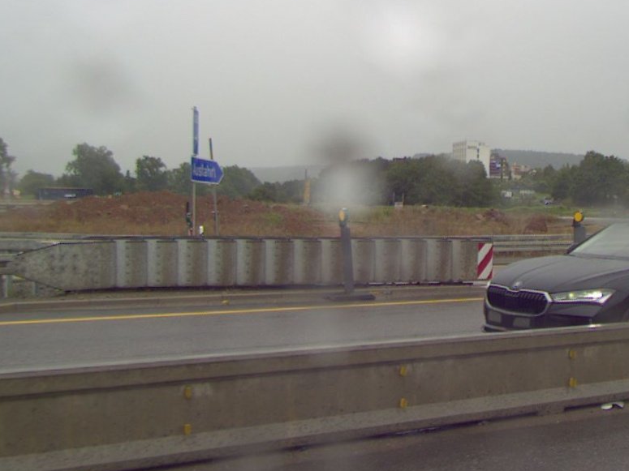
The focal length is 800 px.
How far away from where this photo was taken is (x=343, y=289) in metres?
13.4

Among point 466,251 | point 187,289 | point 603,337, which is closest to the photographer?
point 603,337

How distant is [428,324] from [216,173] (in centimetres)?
580

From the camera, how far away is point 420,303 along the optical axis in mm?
15472

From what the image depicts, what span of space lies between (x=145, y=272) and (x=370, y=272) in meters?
3.99

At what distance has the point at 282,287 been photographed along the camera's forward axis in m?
13.4

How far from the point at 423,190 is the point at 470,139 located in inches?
52.2

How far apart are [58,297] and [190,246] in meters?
2.72

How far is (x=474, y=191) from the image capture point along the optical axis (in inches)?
605

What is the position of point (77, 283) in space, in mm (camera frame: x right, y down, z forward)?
(-3957, 762, 14018)

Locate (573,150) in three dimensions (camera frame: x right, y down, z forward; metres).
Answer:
(4.98, -1.57, 14.91)

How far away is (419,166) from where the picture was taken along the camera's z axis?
15.5m

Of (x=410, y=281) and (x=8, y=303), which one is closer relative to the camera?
(x=8, y=303)

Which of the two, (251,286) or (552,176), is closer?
(251,286)

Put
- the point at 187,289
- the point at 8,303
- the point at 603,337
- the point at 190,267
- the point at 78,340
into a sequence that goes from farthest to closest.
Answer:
the point at 190,267
the point at 187,289
the point at 8,303
the point at 78,340
the point at 603,337

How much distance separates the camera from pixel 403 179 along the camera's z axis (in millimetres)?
15664

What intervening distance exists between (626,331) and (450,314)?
30.5ft

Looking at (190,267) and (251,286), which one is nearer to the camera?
(251,286)

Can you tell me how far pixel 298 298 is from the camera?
1459 cm

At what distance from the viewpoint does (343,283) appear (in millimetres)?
13558

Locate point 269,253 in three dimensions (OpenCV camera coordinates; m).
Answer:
(-0.79, 0.31, 14.47)

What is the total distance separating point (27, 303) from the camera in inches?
467

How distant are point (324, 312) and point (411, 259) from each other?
191 cm
